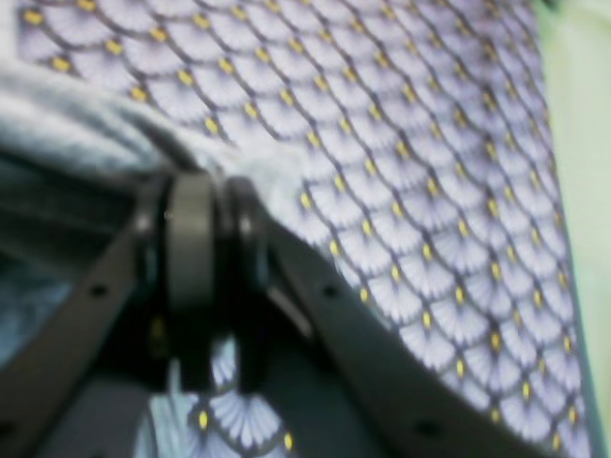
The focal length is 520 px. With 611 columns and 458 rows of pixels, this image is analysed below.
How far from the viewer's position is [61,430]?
5.6 centimetres

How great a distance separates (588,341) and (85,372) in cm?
34.2

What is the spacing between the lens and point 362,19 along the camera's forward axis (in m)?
0.343

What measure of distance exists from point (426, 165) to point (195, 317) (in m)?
0.252

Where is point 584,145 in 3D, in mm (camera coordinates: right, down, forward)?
(195, -59, 411)

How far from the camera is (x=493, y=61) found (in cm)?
38.1

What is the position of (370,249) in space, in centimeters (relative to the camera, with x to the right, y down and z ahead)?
(3.2, 1.1, 28.1)

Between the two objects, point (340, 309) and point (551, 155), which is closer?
point (340, 309)

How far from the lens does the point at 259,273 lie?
0.090m

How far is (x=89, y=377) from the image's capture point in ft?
0.209

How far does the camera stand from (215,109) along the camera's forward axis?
10.19 inches

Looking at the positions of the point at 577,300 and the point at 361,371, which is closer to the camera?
the point at 361,371

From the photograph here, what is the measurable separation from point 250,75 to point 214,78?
23mm

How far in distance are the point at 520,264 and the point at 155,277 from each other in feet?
0.925

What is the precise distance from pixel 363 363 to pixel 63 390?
0.127ft

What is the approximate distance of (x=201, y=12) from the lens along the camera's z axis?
0.275 metres

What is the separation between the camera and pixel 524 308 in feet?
1.044

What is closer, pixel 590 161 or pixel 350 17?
pixel 350 17

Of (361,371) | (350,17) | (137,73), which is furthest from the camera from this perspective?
(350,17)

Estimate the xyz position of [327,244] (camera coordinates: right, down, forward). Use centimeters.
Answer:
(1.0, 0.8, 26.7)

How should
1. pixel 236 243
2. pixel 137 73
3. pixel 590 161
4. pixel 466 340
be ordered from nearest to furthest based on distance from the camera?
pixel 236 243 → pixel 137 73 → pixel 466 340 → pixel 590 161

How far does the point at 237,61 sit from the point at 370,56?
9.5cm

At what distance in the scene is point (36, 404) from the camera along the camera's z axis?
0.184ft
